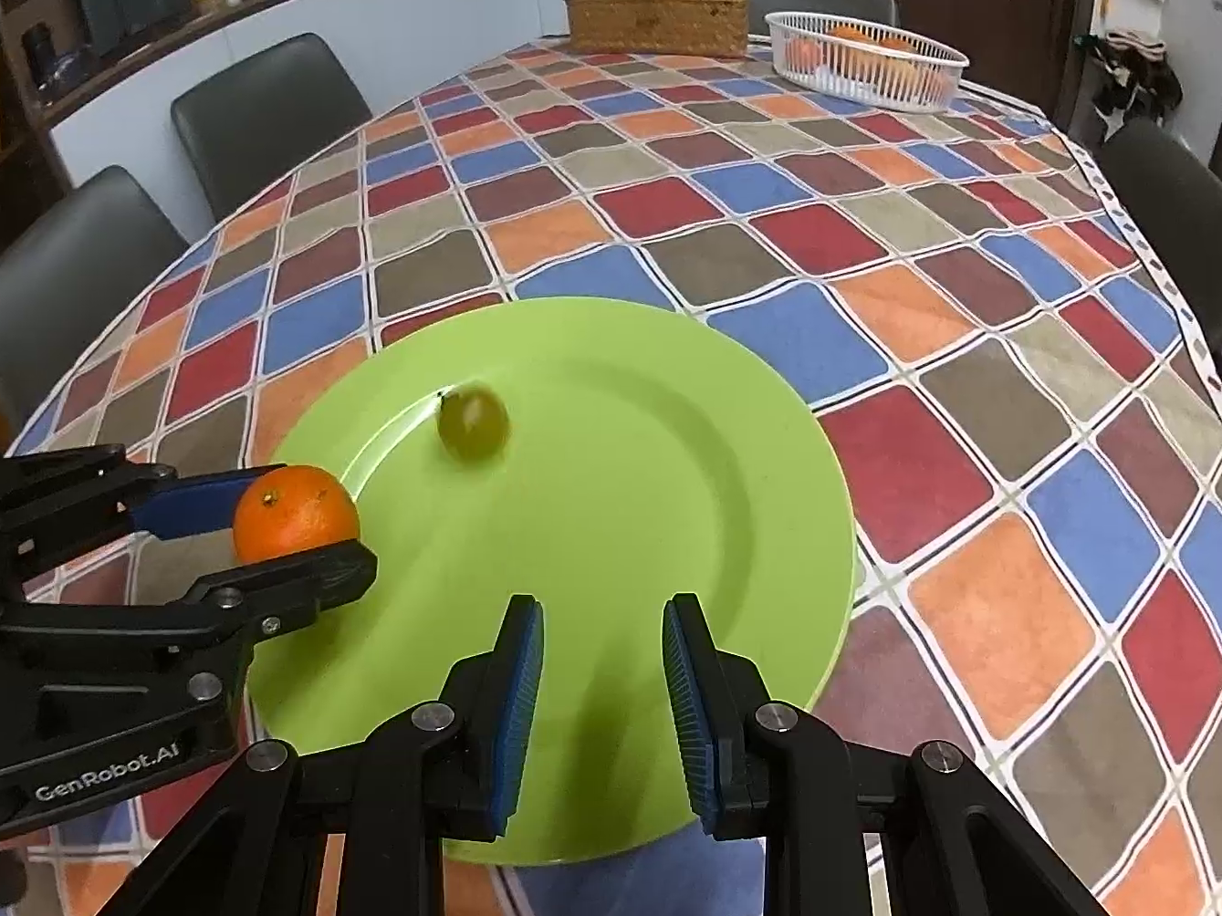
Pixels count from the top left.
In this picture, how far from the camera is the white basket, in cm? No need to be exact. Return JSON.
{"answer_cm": 47}
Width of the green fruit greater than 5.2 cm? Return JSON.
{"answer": false}
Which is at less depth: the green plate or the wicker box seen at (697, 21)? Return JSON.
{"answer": "green plate"}
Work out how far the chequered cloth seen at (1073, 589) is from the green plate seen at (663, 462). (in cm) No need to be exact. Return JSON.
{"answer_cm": 18}
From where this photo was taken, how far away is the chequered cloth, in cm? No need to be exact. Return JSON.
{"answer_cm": 16}
